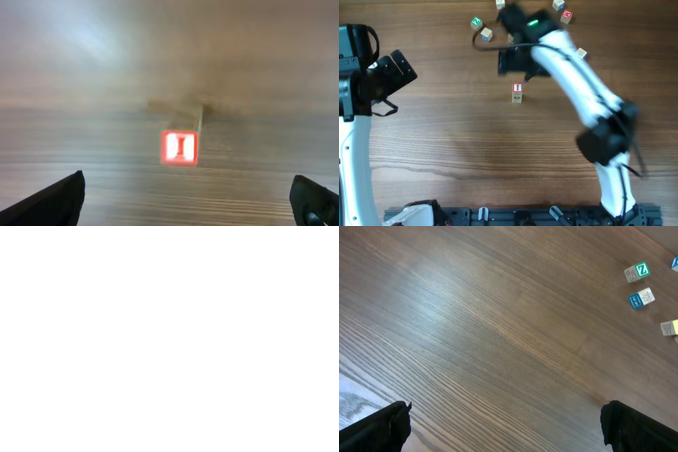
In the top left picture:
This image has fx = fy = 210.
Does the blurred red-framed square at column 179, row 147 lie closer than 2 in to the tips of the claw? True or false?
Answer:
False
